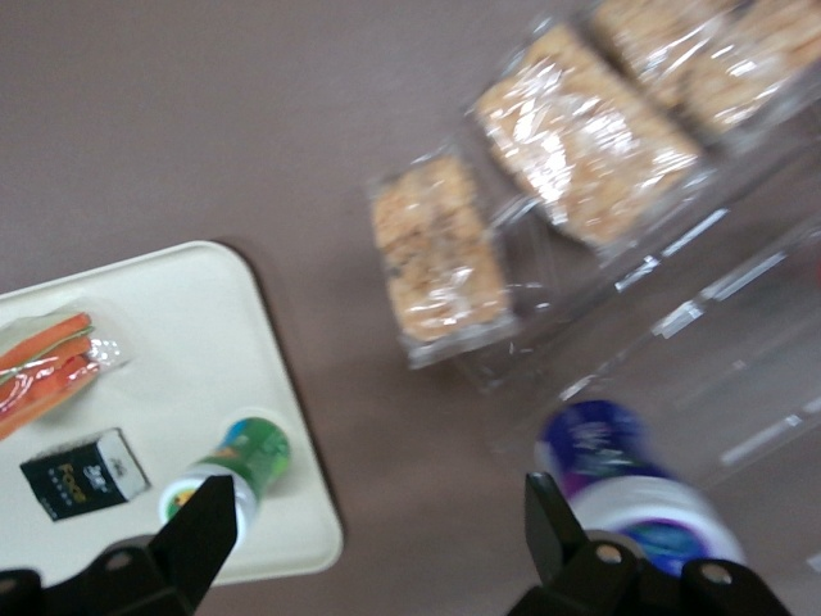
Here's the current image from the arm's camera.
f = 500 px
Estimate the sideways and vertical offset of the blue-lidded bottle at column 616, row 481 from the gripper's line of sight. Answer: 80mm right, then 10mm down
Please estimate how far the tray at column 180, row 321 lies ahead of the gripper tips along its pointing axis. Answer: 200mm
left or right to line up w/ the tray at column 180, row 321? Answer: left
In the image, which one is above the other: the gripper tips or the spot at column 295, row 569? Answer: the gripper tips
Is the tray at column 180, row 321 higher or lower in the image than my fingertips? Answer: higher
